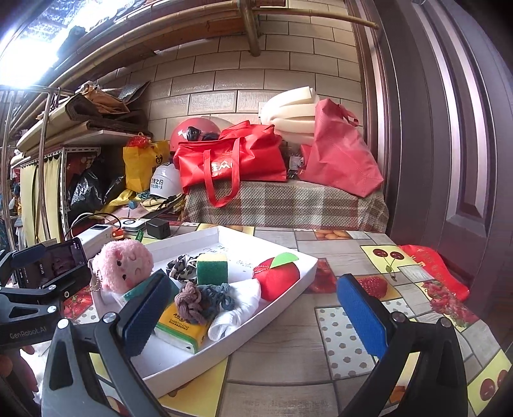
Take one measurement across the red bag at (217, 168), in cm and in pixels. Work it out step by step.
Actual size: about 37.5 cm
Endpoints: (180, 181), (279, 149)
Size in the image = sqrt((279 - 180)^2 + (181 - 149)^2) = 104 px
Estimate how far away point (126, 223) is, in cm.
51.0
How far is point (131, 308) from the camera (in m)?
0.069
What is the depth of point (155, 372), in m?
0.131
